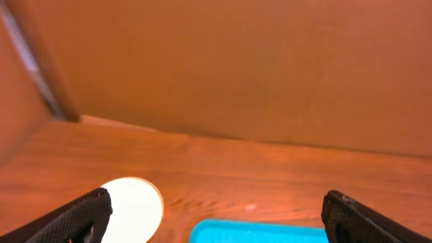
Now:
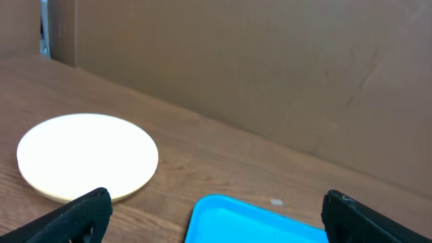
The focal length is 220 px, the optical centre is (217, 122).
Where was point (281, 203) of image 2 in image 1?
[254, 207]
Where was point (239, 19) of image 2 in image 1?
[195, 64]
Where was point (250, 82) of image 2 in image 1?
[221, 105]
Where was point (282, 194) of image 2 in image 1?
[256, 198]
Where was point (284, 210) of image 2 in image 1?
[256, 213]
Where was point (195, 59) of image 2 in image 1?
[170, 97]
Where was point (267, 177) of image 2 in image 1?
[245, 185]
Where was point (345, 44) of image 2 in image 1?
[292, 64]
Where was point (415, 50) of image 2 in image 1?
[354, 56]
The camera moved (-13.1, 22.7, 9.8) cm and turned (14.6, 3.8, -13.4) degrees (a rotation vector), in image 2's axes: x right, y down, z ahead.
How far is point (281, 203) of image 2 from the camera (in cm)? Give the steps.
Same point in image 1: (254, 207)
Lens distortion: small
Corrected for the turn = (254, 207) rotated by (-14.6, -3.8, 13.4) degrees = (213, 285)
Parallax in y = 285 − 203 = 82 px
Pixels from centre = 285 − 122 = 163 px
Depth = (focal length × move down − pixels from centre × move ahead) ÷ parallax = (220 × 22.7 − 163 × 9.8) ÷ 82 = (4994 − 1597.4) ÷ 82 = 3396.6 ÷ 82 = 41.4 cm
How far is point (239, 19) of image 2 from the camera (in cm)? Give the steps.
Same point in image 1: (195, 64)
Lens distortion: small
Corrected for the turn = (195, 64) rotated by (-14.6, -3.8, 13.4) degrees = (189, 116)
Parallax in y = 116 − 19 = 97 px
Pixels from centre = 116 − 122 = -6 px
Depth = (focal length × move down − pixels from centre × move ahead) ÷ parallax = (220 × 22.7 − (-6) × 9.8) ÷ 97 = (4994 − (-58.8)) ÷ 97 = 5052.8 ÷ 97 = 52.1 cm
